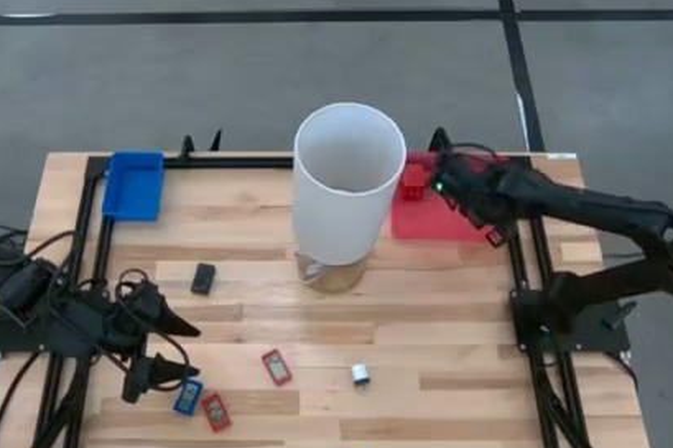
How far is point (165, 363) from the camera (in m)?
0.696
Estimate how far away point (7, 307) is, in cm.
64.5
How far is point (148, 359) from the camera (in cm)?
67.0
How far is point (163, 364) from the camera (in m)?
0.690
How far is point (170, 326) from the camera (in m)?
0.779
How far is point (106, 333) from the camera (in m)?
0.683
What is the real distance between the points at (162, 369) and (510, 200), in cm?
54.1
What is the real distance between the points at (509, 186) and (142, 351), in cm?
56.5
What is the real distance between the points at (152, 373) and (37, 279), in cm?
18.8
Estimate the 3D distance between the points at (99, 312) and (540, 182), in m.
0.642
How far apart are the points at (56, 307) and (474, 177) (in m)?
0.624
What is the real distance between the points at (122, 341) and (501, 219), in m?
0.591
